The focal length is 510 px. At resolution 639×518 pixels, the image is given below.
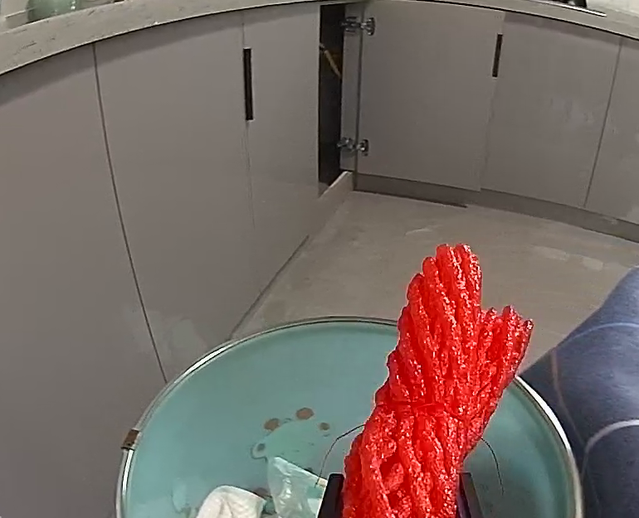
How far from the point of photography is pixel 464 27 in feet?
4.91

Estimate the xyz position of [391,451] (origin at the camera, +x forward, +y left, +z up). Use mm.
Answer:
(103, -15, -41)

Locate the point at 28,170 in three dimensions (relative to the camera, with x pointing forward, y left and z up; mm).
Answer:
(522, 337, 118)

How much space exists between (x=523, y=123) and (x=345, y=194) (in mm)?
672

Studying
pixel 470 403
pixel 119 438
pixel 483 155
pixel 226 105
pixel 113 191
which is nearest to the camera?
pixel 470 403

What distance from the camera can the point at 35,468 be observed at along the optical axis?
1.857ft

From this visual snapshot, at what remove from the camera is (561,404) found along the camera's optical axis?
0.813 feet

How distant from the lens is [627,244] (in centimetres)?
163.4

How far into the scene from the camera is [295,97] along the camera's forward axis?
120.1 centimetres

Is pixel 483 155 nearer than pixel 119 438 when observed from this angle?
No

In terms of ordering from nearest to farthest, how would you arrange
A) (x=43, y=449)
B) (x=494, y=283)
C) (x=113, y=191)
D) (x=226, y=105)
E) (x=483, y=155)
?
(x=43, y=449), (x=113, y=191), (x=226, y=105), (x=494, y=283), (x=483, y=155)

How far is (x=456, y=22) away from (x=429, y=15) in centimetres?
9.1

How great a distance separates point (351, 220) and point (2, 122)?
134.2 cm

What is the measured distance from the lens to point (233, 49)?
89.1cm

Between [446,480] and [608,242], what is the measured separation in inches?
72.36

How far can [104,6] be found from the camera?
21.28 inches

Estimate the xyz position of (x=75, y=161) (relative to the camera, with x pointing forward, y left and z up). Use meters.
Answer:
(0.595, 0.311, 0.136)

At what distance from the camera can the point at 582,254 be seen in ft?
5.12

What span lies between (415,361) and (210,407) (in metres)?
0.20

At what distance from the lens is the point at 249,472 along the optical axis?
328 mm

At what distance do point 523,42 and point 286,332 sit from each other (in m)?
1.52

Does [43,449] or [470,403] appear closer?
[470,403]

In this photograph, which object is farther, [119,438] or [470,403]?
[119,438]
